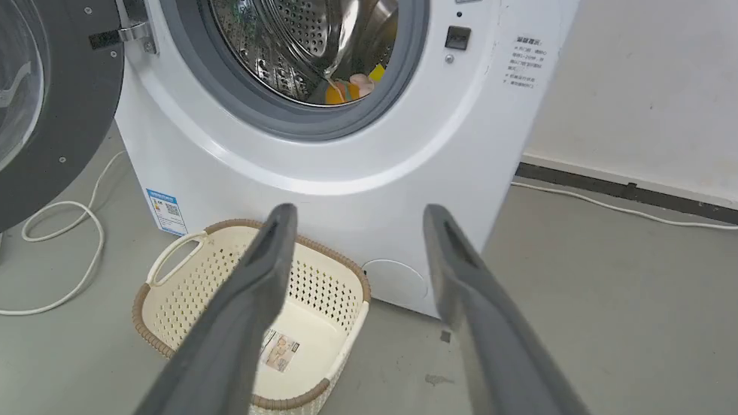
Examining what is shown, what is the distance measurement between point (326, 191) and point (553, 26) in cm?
34.4

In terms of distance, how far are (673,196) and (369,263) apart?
84.3 cm

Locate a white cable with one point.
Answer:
(103, 237)

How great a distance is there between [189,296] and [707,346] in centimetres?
92.8

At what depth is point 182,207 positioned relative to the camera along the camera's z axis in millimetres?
676

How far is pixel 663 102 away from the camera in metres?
0.83

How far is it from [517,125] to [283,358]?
496 mm

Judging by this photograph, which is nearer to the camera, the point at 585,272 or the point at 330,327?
the point at 330,327

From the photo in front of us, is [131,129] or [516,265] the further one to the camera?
[516,265]

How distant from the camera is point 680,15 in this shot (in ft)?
2.38

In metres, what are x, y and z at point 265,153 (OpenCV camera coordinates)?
(-0.159, -0.083, 0.553)

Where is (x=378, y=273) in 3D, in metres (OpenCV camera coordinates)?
(0.014, 0.110, 0.622)

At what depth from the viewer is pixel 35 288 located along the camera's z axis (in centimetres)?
66.2

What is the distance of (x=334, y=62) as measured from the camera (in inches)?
32.91

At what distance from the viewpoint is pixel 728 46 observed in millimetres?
734

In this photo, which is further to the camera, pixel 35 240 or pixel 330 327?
pixel 35 240

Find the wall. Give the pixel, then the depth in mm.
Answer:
[697,40], 742 mm

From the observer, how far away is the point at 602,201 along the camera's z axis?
975 mm

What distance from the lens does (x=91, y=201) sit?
846 mm
